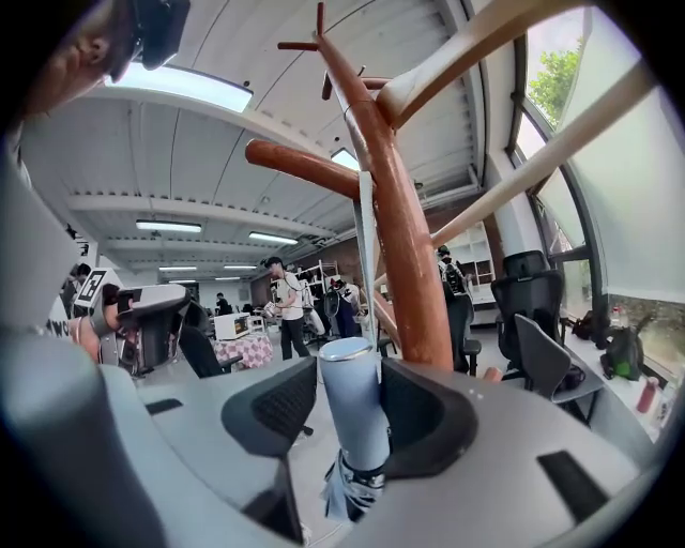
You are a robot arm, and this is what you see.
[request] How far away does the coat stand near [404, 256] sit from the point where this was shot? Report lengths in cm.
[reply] 8.7 cm
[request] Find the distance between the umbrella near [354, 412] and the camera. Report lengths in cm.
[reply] 8.9 cm
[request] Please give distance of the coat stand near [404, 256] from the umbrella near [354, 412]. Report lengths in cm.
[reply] 10.4 cm
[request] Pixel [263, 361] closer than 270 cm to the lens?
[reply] yes
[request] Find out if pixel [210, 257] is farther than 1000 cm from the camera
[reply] no
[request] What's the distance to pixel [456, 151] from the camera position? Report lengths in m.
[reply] 1.847 m
